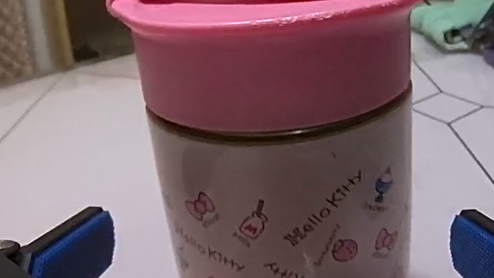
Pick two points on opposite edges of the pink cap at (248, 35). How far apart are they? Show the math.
Actual size ≈ 7.1 cm
Edge pixels: (134, 38), (408, 32)
Size in pixels = √((408 - 134)² + (38 - 32)²) = 274 px
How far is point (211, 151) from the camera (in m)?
0.13
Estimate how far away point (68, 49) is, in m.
0.93
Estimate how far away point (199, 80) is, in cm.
12.5
